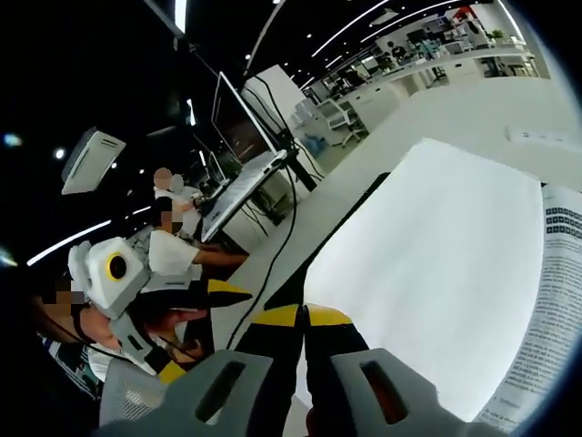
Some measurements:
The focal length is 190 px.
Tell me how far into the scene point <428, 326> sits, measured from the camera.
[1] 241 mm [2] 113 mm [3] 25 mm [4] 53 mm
2
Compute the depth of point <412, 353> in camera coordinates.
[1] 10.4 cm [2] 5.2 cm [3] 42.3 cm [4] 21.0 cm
1
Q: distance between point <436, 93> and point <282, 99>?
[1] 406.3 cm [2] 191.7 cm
1
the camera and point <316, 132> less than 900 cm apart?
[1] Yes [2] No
1
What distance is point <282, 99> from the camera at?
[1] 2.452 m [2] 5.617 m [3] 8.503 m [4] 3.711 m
4
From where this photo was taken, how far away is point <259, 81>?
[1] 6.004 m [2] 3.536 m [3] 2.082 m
2
